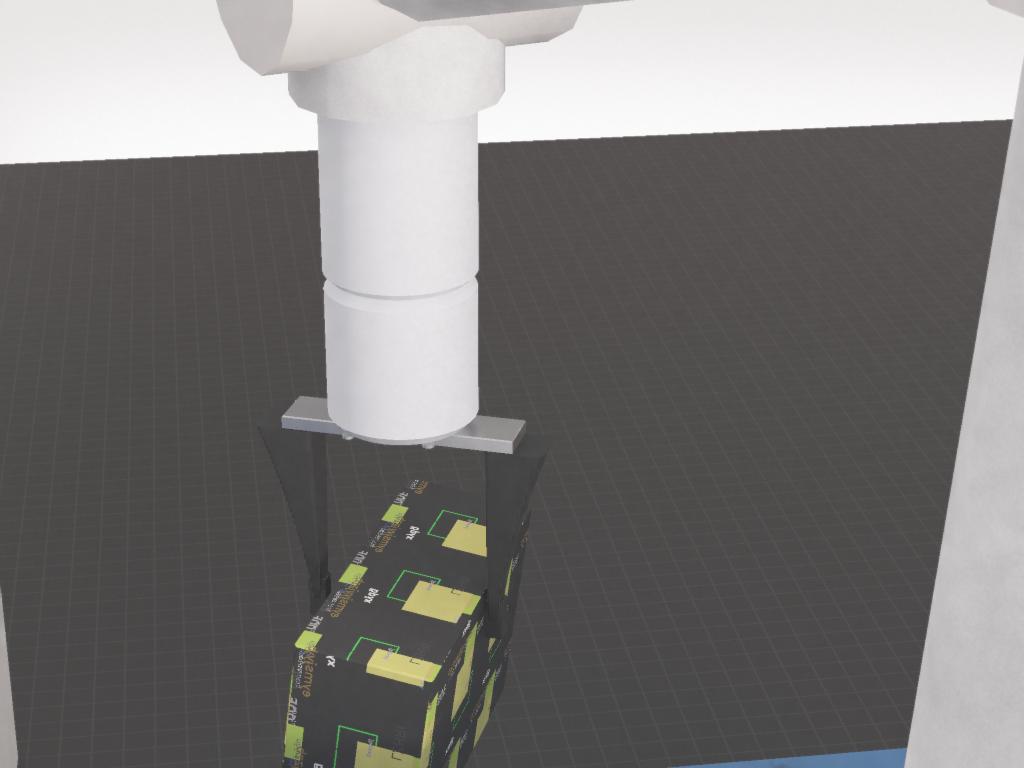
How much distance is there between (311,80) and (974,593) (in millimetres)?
426

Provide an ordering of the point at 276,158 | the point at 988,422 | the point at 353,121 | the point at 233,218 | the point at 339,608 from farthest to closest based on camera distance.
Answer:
the point at 276,158 > the point at 233,218 > the point at 339,608 > the point at 353,121 > the point at 988,422

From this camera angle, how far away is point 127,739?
8.648 ft

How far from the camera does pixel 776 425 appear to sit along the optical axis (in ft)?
11.313

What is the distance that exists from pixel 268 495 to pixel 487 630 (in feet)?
7.516

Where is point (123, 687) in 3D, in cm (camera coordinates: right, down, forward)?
(-47.1, 36.8, 274.3)

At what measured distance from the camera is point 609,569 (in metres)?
3.021

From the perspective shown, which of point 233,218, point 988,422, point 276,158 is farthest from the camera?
point 276,158

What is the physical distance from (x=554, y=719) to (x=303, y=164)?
7.188 ft

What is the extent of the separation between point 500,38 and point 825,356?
9.482 feet

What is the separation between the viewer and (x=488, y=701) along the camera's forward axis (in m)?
1.034

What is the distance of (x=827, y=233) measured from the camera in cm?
425.0

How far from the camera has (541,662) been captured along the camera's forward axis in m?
2.797

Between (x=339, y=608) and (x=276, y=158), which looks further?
(x=276, y=158)

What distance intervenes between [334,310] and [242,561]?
7.152ft

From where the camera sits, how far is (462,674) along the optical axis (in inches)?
37.39

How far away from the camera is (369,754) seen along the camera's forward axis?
2.984 ft

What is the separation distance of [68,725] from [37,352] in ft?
3.853

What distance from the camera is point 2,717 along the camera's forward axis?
244.1cm

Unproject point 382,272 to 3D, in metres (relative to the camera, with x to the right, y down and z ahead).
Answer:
(-0.050, -0.043, 0.878)

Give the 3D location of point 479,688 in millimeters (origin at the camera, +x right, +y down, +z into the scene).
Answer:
(-14, 135, 1001)

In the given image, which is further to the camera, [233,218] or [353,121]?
[233,218]

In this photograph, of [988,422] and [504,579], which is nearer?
[988,422]
